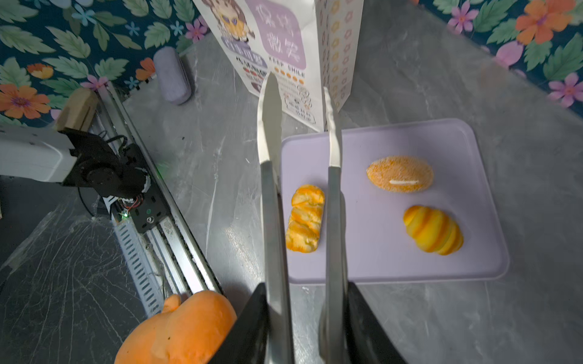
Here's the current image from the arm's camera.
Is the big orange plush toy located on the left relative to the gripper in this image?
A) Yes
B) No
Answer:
A) Yes
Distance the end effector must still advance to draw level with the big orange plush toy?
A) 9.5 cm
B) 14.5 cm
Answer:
A) 9.5 cm
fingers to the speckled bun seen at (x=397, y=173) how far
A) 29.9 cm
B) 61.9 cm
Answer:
A) 29.9 cm
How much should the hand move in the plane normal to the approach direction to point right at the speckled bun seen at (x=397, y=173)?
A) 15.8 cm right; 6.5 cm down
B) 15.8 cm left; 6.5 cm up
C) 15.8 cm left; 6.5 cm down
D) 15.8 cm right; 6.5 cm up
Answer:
A) 15.8 cm right; 6.5 cm down
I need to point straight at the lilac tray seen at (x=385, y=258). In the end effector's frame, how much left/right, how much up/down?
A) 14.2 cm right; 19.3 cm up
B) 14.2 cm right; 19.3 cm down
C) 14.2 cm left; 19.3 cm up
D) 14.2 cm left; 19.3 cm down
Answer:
B) 14.2 cm right; 19.3 cm down
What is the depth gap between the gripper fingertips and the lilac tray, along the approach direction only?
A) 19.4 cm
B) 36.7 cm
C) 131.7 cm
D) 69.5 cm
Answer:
A) 19.4 cm
